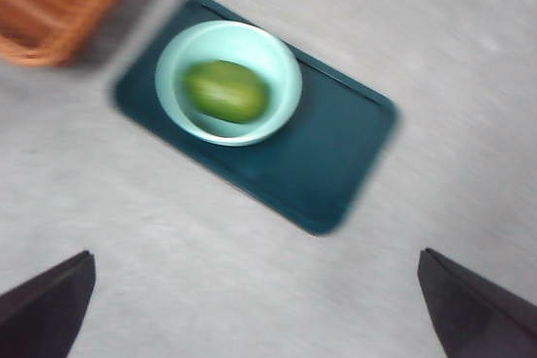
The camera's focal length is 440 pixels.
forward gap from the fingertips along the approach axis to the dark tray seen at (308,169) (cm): 29.4
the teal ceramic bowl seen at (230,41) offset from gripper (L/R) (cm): left by 2.5
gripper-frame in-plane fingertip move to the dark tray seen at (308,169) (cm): right by 5.1 and down by 9.5
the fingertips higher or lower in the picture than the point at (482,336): higher
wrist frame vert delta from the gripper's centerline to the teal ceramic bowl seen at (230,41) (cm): up by 2.3
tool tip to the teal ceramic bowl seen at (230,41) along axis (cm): 33.6
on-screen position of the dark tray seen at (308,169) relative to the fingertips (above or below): above
